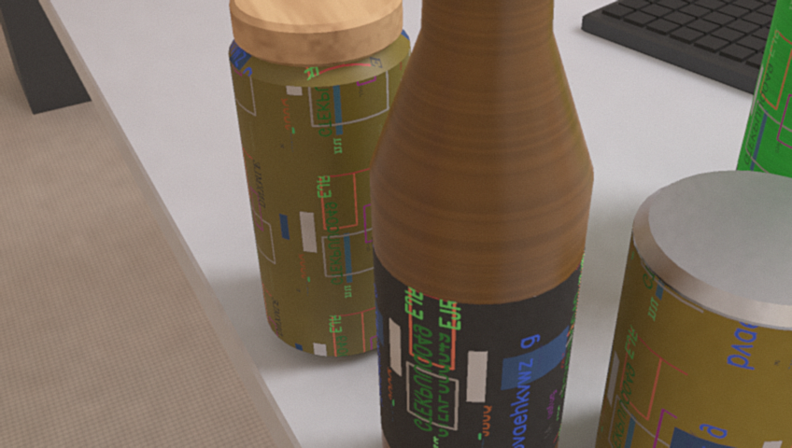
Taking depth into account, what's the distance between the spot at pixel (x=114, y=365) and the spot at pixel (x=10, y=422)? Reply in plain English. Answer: Estimated: 18.4 cm.
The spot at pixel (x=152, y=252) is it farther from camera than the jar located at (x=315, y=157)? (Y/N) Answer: Y
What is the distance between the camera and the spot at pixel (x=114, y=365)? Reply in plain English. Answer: Somewhere near 150.9 cm.
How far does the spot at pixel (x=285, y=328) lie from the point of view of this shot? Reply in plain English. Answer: About 36.4 cm.
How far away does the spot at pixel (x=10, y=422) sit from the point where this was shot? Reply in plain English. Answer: 140.9 cm or so.
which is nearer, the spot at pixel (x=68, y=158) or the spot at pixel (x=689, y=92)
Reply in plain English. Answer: The spot at pixel (x=689, y=92) is the nearer one.
